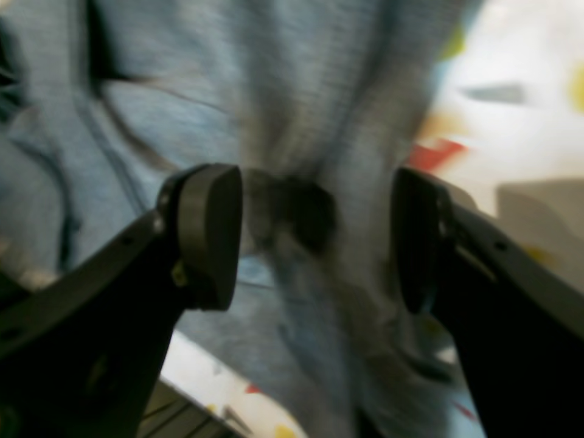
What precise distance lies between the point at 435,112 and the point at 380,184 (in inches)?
0.99

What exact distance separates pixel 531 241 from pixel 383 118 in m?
0.053

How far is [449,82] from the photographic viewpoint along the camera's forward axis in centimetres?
9.0

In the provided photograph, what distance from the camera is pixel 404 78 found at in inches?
3.40

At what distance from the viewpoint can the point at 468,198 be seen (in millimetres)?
94

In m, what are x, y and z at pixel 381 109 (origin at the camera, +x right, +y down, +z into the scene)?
(0.025, -0.030, 0.091)

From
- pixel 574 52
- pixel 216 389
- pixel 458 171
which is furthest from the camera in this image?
pixel 216 389

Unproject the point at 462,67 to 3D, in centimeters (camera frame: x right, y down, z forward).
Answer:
(4.6, -4.1, 8.8)

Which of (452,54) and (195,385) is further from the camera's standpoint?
(195,385)

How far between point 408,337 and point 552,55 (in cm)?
8.5

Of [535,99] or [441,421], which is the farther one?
[441,421]

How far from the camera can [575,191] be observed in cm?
7.9

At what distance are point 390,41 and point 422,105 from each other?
0.061ft

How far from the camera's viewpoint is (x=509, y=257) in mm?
66

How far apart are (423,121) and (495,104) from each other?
0.019 metres

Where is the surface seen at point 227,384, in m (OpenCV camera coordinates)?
(-0.036, 0.094, 0.191)

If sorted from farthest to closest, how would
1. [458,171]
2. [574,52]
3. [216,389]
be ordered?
[216,389], [458,171], [574,52]

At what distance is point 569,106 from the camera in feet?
0.248

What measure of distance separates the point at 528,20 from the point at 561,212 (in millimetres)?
48

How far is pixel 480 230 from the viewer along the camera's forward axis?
0.237 feet

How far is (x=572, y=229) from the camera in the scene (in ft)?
0.264

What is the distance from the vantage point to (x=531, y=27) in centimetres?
7.6

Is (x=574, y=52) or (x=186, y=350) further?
(x=186, y=350)
